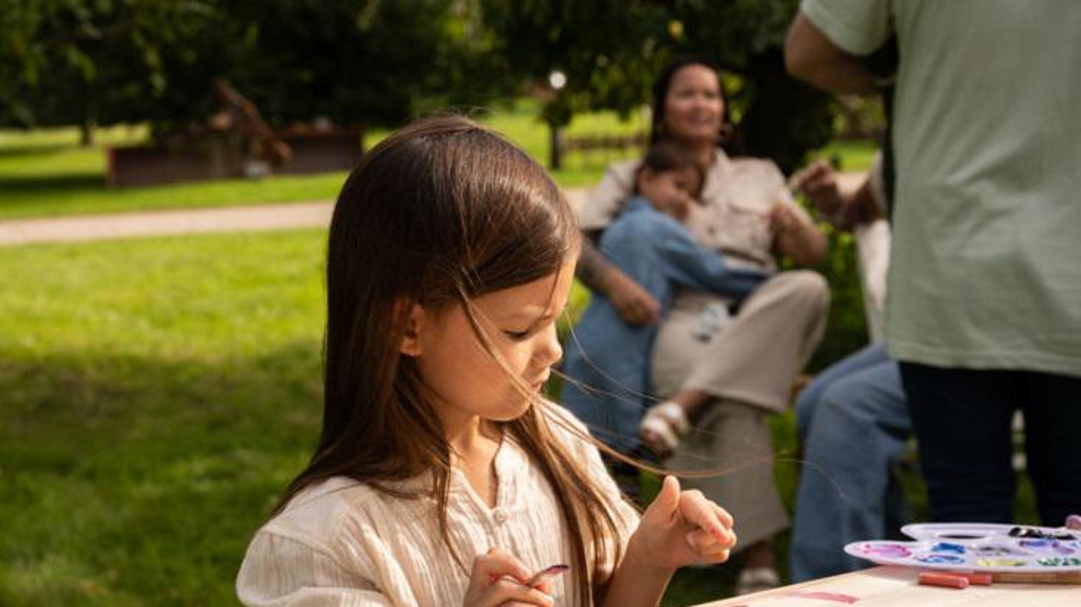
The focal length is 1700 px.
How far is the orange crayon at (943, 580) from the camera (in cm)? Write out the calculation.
Opposite edges: (917, 577), (970, 582)
True span ≈ 5.2 cm
Span in pixels = √((970 − 917)² + (582 − 577)²) = 53 px
Distance from the camera = focal length × true span / span in pixels = 1700 × 5.2 / 53 = 166.8 cm
